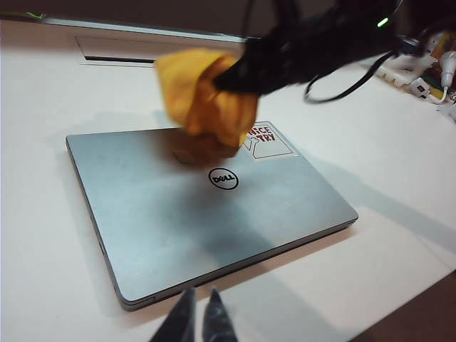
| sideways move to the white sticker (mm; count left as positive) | -64 |
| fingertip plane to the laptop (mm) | 234 |
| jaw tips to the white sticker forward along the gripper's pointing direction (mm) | 424 |
